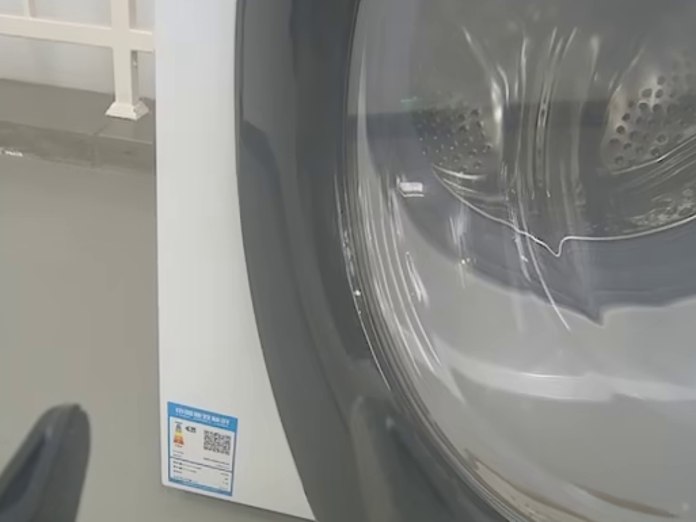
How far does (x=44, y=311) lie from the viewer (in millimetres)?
822

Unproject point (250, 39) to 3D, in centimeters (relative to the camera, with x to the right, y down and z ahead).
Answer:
(-5.5, -12.3, 37.6)

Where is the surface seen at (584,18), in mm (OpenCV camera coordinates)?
(132, -138, 414)

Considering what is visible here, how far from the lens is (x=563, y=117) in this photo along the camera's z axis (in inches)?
17.66

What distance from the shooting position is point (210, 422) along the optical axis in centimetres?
55.8

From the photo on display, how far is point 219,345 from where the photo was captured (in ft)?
1.68

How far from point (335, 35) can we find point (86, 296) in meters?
0.62

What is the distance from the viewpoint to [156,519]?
59.8 centimetres

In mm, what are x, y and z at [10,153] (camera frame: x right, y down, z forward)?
(-610, -197, 1147)

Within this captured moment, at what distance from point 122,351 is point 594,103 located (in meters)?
0.58

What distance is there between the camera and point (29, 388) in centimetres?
70.3

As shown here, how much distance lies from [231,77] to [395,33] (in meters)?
0.10

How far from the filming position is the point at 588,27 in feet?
1.37

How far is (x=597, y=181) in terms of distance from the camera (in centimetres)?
46.5

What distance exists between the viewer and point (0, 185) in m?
1.06
